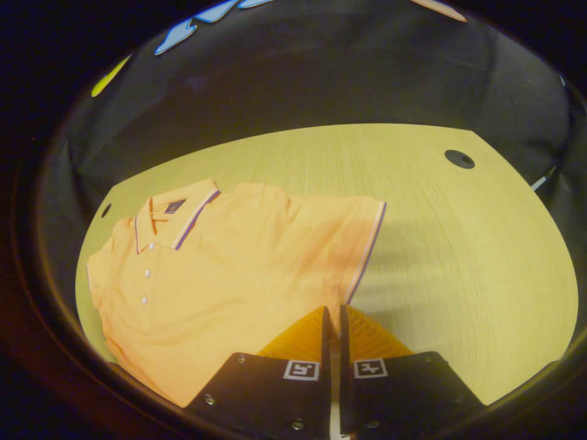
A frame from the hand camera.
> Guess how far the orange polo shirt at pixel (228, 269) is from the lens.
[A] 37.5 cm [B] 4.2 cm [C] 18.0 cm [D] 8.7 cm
C
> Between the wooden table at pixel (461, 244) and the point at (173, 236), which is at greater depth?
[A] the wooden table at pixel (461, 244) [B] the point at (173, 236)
B
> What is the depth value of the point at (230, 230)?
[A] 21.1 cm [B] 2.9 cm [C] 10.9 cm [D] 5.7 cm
A
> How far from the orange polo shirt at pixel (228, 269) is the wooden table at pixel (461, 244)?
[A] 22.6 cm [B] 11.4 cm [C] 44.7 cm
A
